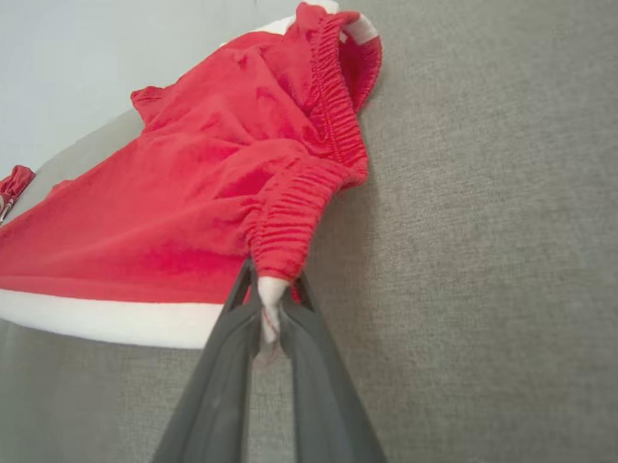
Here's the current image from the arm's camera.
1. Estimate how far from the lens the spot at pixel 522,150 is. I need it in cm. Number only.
14.0
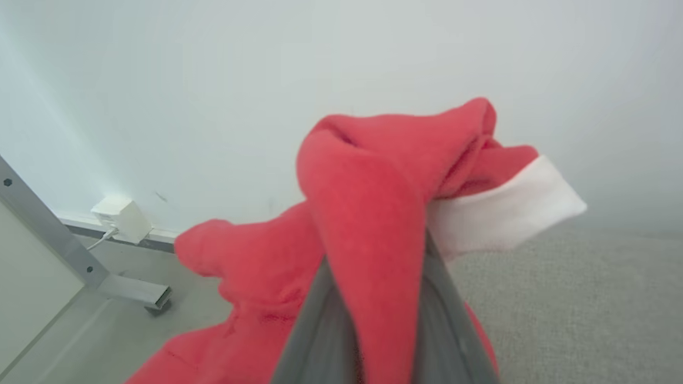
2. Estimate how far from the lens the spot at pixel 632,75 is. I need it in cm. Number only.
31.7
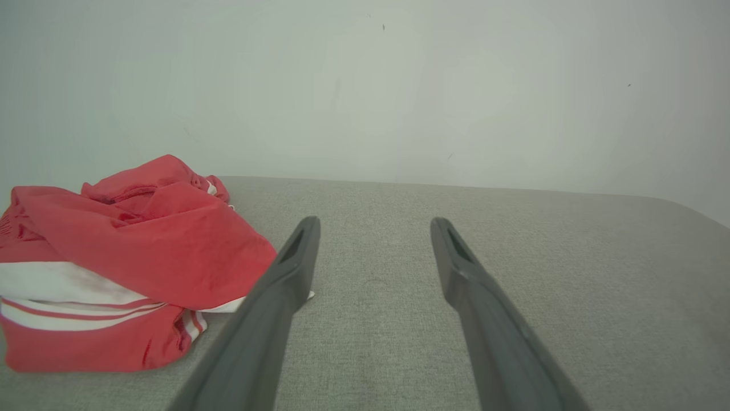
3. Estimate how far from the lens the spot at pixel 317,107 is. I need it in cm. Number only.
58.1
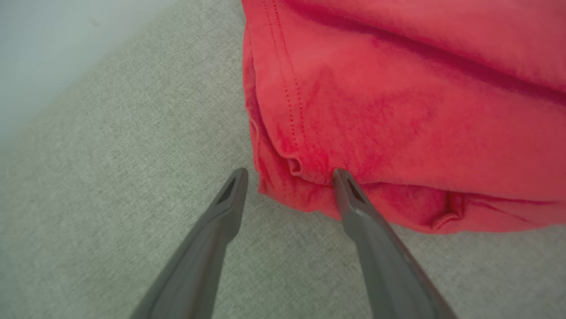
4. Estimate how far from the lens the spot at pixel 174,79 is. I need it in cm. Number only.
14.5
